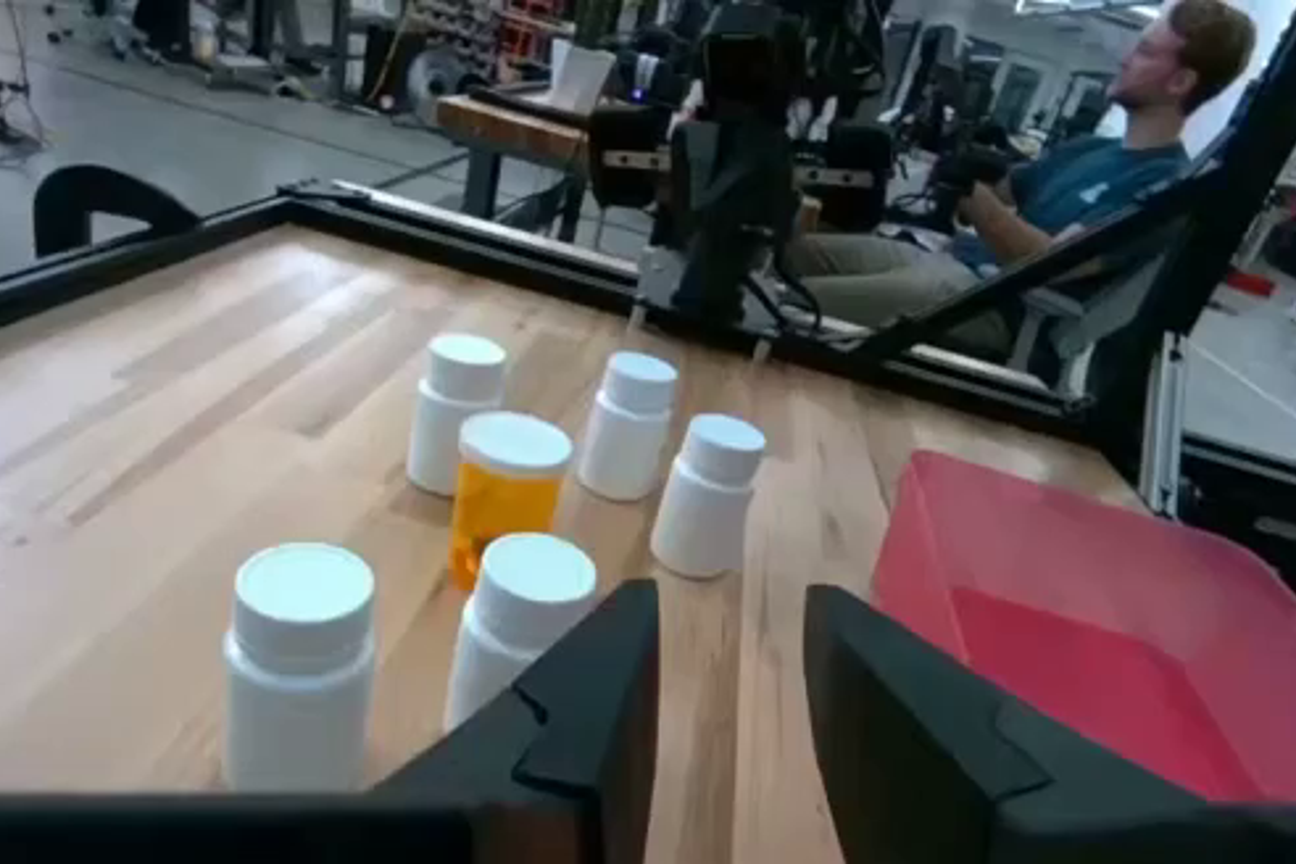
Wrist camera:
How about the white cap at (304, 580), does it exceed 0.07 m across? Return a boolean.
false
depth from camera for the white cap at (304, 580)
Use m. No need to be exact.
0.23
